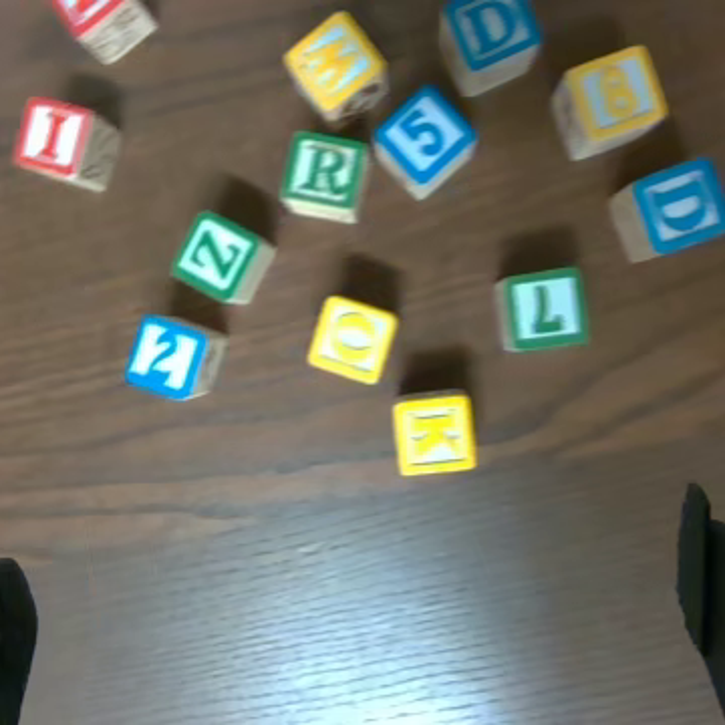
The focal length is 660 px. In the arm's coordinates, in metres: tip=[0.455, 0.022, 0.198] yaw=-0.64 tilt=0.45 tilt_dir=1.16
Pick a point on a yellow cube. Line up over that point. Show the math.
Yellow cube: pixel (433, 415)
Spot straight below the gripper: (388, 441)
Offset right in the picture ≈ 0.021 m
Offset up in the picture ≈ 0.014 m
Picture right, in the arm's axes = (cos(yaw), sin(yaw)) = (cos(-0.64), sin(-0.64)) = (0.802, -0.597)
Picture up, in the arm's axes = (-sin(yaw), cos(yaw)) = (0.597, 0.802)
Move = offset right × picture right + offset up × picture up = 0.021 × (0.802, -0.597) + 0.014 × (0.597, 0.802) = (0.025, -0.001) m
New position = tip + move = (0.455, 0.022) + (0.025, -0.001) = (0.480, 0.021) m
Length of the move = √(0.025² + (-0.001)²) = 0.025 m
Lined up before moving (within 0.02 m)? 0.025 ≥ 0.02, so no
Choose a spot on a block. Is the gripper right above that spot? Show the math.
Block: pixel (425, 139)
Spot straight below the gripper: (388, 441)
Offset right in the picture ≈ 0.016 m
Offset up in the picture ≈ 0.126 m
Picture right, in the arm's axes = (cos(yaw), sin(yaw)) = (cos(-0.64), sin(-0.64)) = (0.802, -0.597)
Picture up, in the arm's axes = (-sin(yaw), cos(yaw)) = (0.597, 0.802)
Move = offset right × picture right + offset up × picture up = 0.016 × (0.802, -0.597) + 0.126 × (0.597, 0.802) = (0.088, 0.091) m
New position = tip + move = (0.455, 0.022) + (0.088, 0.091) = (0.543, 0.113) m
Length of the move = √(0.088² + 0.091²) = 0.127 m
Lined up (within 0.02 m)? 0.127 ≥ 0.02, so no
